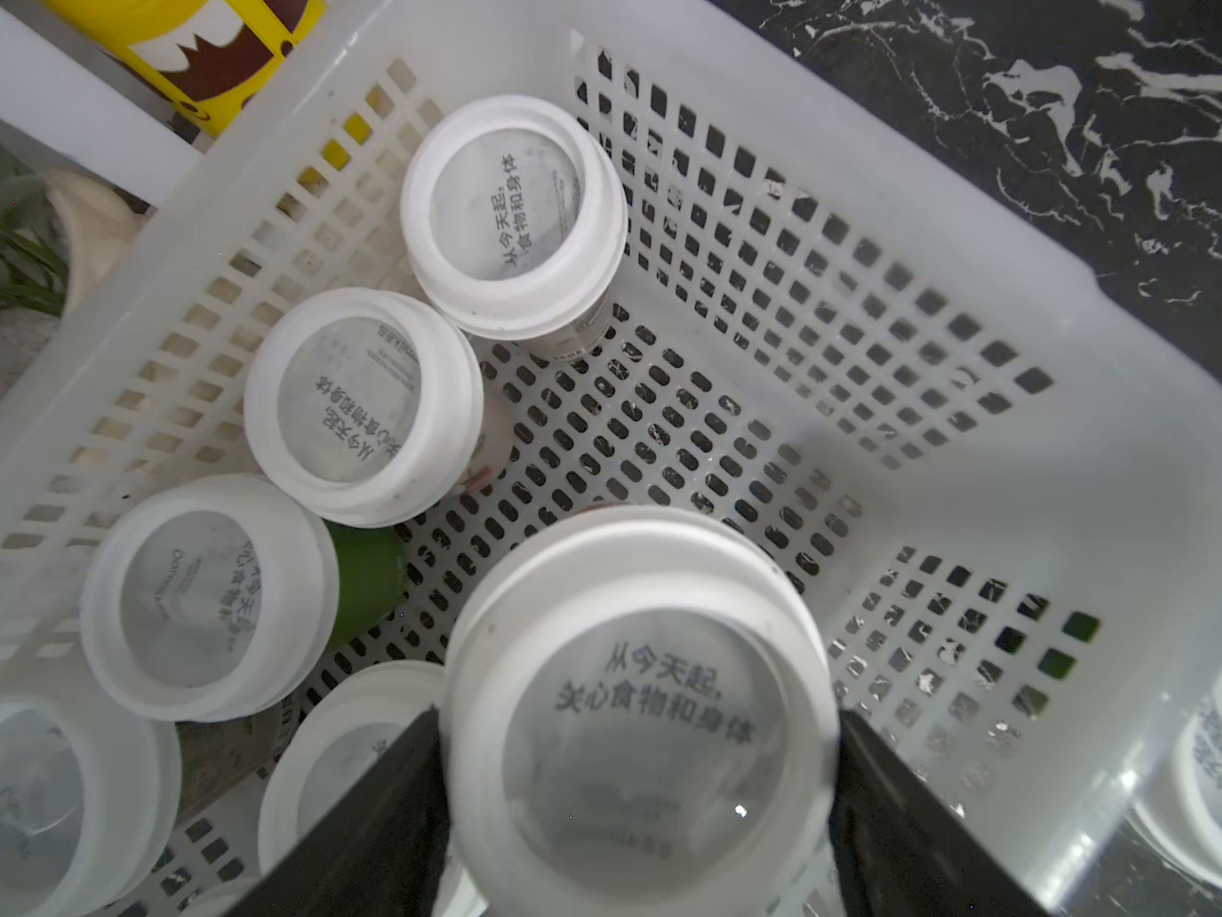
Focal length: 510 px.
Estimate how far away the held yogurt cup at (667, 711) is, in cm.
8.6
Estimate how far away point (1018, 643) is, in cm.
13.6
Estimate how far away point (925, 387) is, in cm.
15.6
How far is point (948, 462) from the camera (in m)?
0.17
